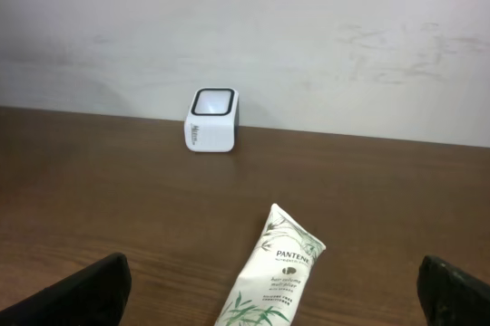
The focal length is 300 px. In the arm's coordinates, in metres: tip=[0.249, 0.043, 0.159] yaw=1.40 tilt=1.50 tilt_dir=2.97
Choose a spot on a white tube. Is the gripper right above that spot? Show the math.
White tube: at (261, 303)
Going straight down, the gripper lands: below the picture
Error right in the picture ≈ -0.009 m
Error up in the picture ≈ 0.084 m
Picture right, in the arm's axes = (cos(yaw), sin(yaw)) = (cos(1.40), sin(1.40)) = (0.170, 0.985)
Picture up, in the arm's axes = (-sin(yaw), cos(yaw)) = (-0.985, 0.170)
Move = error right * picture right + error up * picture up = -0.009 * (0.170, 0.985) + 0.084 * (-0.985, 0.170) = (-0.084, 0.005) m
Target = tip + move = (0.249, 0.043) + (-0.084, 0.005) = (0.165, 0.048) m
Distance to move = sqrt((-0.084)^2 + 0.005^2) = 0.084 m
Lined up (within 0.02 m)? 0.084 >= 0.02, so no
